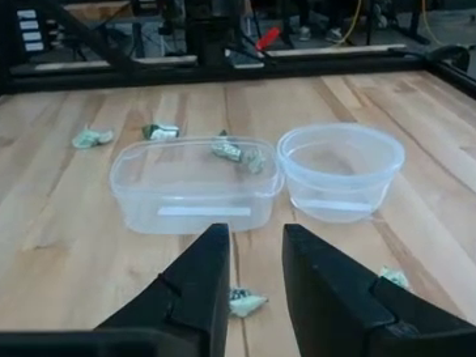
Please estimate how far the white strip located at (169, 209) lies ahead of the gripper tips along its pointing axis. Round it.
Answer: About 9 inches.
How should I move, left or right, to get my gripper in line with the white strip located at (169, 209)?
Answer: Left.
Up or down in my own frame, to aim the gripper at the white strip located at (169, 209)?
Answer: Down.
